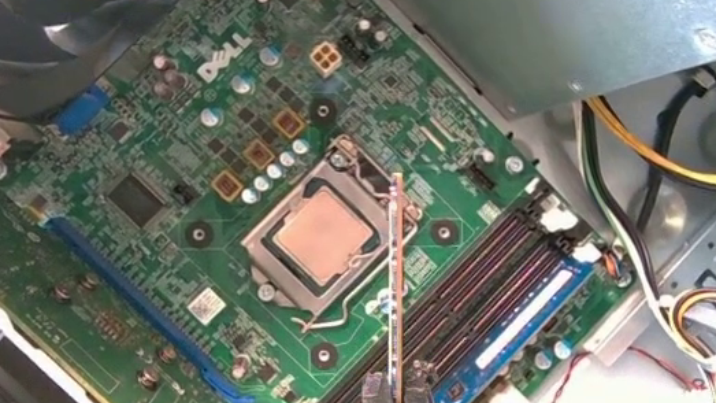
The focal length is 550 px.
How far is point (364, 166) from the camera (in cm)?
23.8
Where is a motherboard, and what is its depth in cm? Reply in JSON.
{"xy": [186, 239], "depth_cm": 23.6}
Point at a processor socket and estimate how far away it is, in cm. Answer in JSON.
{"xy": [319, 244], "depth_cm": 23.4}
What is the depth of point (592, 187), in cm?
24.4
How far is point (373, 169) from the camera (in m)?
0.239
